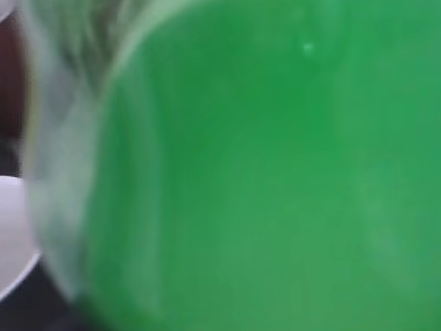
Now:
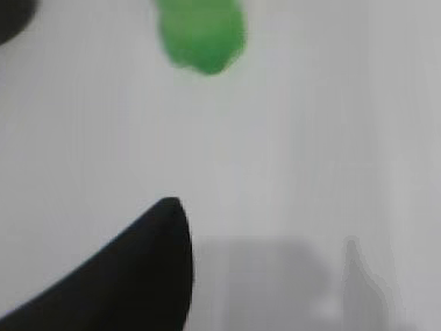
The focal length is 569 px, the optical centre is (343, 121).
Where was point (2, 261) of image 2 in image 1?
out of view
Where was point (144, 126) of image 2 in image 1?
out of view
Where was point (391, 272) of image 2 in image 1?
out of view
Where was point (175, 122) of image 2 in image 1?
out of view
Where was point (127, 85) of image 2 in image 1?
out of view
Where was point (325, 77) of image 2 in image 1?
out of view
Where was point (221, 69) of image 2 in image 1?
out of view
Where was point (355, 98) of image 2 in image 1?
out of view
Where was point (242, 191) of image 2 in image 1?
out of view
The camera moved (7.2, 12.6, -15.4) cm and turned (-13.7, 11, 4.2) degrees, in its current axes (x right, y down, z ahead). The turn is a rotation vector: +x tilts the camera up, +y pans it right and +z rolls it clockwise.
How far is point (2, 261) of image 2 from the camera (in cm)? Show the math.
In image 1: out of view, so can't triangulate
Estimated depth ≈ 34.2 cm
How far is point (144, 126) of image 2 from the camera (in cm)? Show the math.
In image 1: out of view, so can't triangulate
Estimated depth ≈ 39.2 cm
